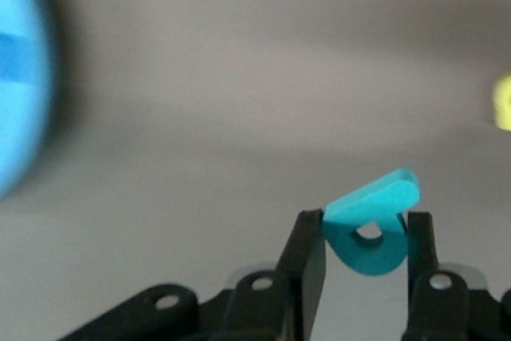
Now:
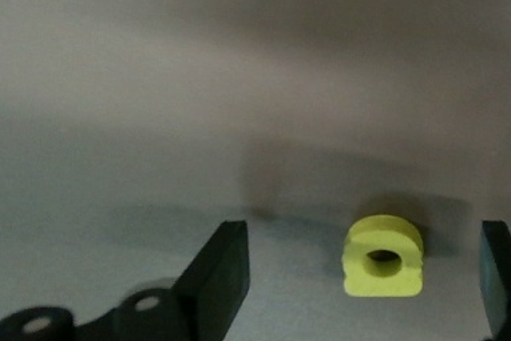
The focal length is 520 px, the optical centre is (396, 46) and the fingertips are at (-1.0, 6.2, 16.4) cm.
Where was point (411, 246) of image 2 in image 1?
out of view
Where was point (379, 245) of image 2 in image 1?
out of view
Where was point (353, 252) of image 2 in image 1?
[504, 95]
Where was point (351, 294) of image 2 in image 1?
[505, 129]
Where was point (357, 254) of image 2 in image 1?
[507, 97]
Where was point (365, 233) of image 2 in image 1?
out of view
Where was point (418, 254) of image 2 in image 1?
out of view
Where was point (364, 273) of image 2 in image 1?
out of view
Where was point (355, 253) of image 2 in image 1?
[505, 96]
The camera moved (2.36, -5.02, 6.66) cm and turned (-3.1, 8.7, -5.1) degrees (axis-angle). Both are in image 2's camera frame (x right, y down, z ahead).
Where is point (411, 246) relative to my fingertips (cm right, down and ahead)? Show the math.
Match in image 1: out of view, so can't triangulate
Depth ≈ 15.3 cm
Right of the camera = (x - centre x) × depth / focal length = (411 - 396) × 15.3 / 520 = 0.4 cm
Down from the camera = (y - centre y) × depth / focal length = (246 - 46) × 15.3 / 520 = 5.9 cm
Offset = (right, down, depth) - fingertips = (0.4, 5.9, 15.3) - (-1.0, 6.2, 16.4) = (1.4, -0.3, -1.1) cm
Would the fingertips close on that exact spot? yes
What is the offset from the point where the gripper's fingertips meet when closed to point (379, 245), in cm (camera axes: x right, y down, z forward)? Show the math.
Match in image 1: out of view, so can't triangulate
Depth ≈ 15.2 cm
Right of the camera = (x - centre x) × depth / focal length = (379 - 396) × 15.2 / 520 = -0.5 cm
Down from the camera = (y - centre y) × depth / focal length = (245 - 46) × 15.2 / 520 = 5.8 cm
Offset = (right, down, depth) - fingertips = (-0.5, 5.8, 15.2) - (-1.0, 6.2, 16.4) = (0.5, -0.4, -1.2) cm
Would the fingertips close on that exact spot? yes
